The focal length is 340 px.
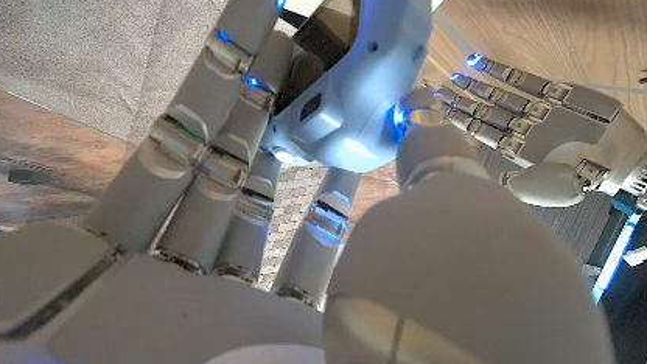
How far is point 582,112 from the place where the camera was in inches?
14.62

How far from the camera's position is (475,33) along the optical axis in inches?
20.60

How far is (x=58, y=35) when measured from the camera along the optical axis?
1.257 feet

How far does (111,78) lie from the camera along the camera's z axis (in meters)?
0.43

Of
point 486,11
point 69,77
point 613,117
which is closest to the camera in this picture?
point 613,117

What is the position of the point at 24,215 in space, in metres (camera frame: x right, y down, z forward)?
(-0.382, 0.039, 0.408)

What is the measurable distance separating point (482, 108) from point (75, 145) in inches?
20.10

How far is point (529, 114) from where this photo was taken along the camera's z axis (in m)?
0.40

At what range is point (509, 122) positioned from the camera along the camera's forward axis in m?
0.41

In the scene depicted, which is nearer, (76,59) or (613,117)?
(613,117)

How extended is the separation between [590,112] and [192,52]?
0.48 meters

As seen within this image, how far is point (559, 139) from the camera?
1.236 ft

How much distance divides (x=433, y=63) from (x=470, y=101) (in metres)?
0.28

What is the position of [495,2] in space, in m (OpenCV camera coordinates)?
(0.197, -0.193, 0.425)

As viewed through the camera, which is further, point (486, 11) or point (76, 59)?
point (486, 11)

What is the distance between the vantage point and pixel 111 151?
456 millimetres

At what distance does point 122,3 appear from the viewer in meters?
0.42

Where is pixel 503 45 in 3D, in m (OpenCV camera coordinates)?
(0.258, -0.182, 0.532)

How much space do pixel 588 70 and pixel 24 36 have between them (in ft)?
2.35

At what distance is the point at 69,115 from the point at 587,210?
6.384 feet

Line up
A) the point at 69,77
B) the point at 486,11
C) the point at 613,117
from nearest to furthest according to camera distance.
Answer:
the point at 613,117
the point at 69,77
the point at 486,11

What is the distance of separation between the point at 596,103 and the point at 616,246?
1651 millimetres
